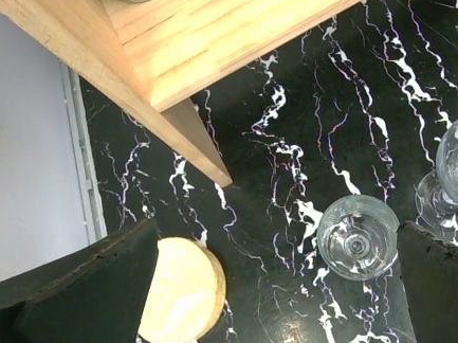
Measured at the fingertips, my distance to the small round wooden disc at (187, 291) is 30 cm.
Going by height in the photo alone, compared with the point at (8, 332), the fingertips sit higher.
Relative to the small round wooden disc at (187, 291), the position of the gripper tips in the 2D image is higher.
